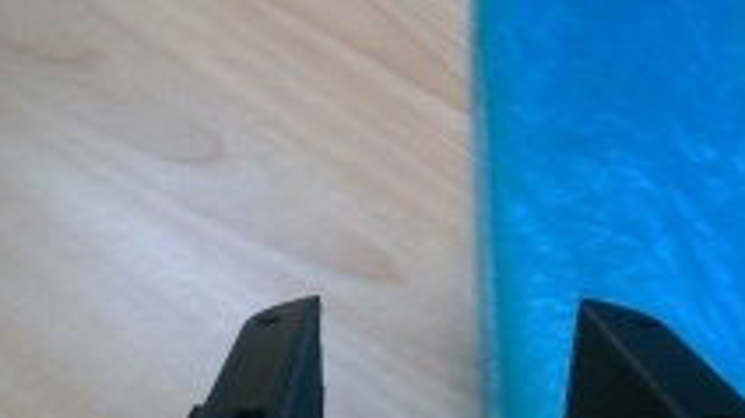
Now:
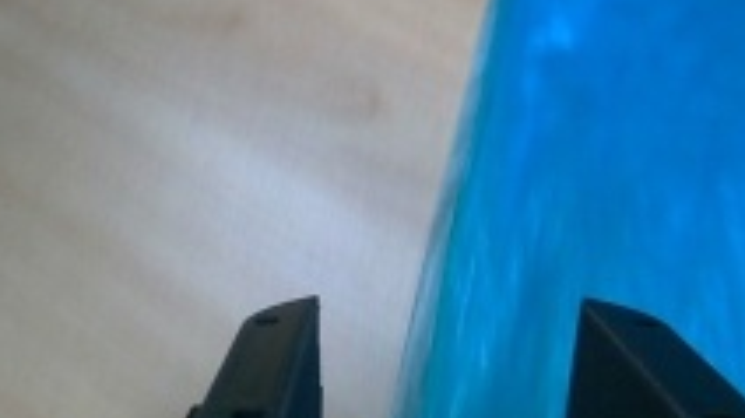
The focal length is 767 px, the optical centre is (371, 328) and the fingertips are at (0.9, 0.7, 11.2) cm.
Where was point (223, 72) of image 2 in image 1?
[77, 112]
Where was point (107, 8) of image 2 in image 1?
out of view
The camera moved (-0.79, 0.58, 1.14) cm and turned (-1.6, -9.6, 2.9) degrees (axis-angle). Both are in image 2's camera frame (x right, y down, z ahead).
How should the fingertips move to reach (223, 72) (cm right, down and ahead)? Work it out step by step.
In image 1: (77, 112)
Lens distortion: small
Without the rotation = (77, 112) rotated by (1.6, 9.6, -2.9) degrees = (205, 111)
Shift in y = 111 - 72 = 39 px
Pixels from centre = 111 - 328 = -217 px
Depth = (focal length * move down - pixels from centre * move ahead) / shift = (767 * 0.58 - (-217) * 1.14) / 39 = (444.86 - (-247.38)) / 39 = 692.24 / 39 = 17.7 cm
Right of the camera = (x - centre x) * depth / focal length = (223 - 371) * 17.7 / 767 = -3.4 cm
Down from the camera = (y - centre y) * depth / focal length = (72 - 328) * 17.7 / 767 = -5.9 cm
From the fingertips = (right, down, depth) - fingertips = (-3.4, -5.9, 17.7) - (0.9, 0.7, 11.2) = (-4.3, -6.6, 6.5) cm
Is that point where the fingertips would close? no
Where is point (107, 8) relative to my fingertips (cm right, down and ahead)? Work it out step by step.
In image 1: out of view, so can't triangulate
Depth ~ 18.6 cm
Right of the camera = (x - centre x) * depth / focal length = (107 - 371) * 18.6 / 767 = -6.4 cm
Down from the camera = (y - centre y) * depth / focal length = (8 - 328) * 18.6 / 767 = -7.8 cm
From the fingertips = (right, down, depth) - fingertips = (-6.4, -7.8, 18.6) - (0.9, 0.7, 11.2) = (-7.3, -8.5, 7.4) cm
Is that point where the fingertips would close? no
